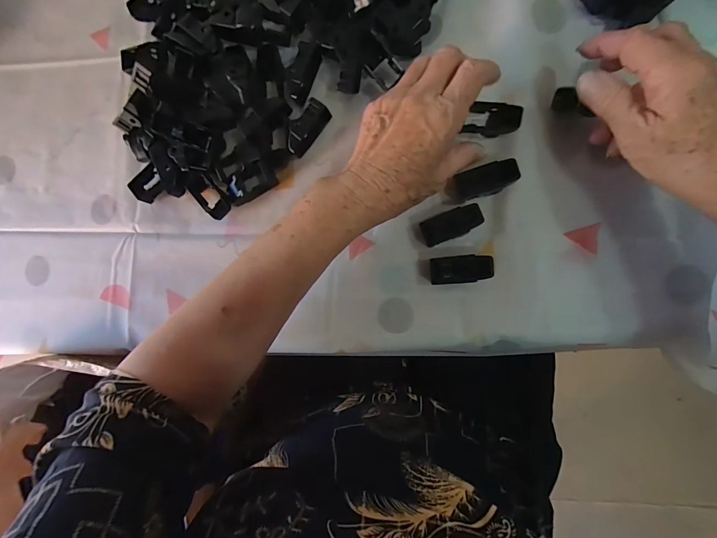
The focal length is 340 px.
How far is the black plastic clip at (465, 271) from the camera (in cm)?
29.0
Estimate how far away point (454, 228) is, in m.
0.285
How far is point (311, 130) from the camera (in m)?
0.304
